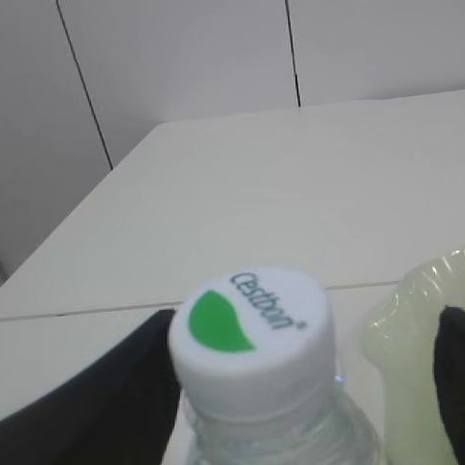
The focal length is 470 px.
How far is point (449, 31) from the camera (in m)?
0.855
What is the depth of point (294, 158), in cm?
67.8
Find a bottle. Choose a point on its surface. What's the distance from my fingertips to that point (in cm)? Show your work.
Where the fingertips would meet: at (308, 341), depth ≈ 12.0 cm
Bottle: at (252, 341), depth ≈ 8.4 cm
Ahead = object depth - fingertip depth = 8.4 - 12.0 = -3.6 cm
Right of the fingertips ≈ -1.1 cm
Down from the fingertips ≈ -1.0 cm
Total distance = √(ahead² + right² + down²) = √((-3.6)² + (-1.1)² + (-1.0)²) = 3.9 cm
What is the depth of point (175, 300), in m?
0.405
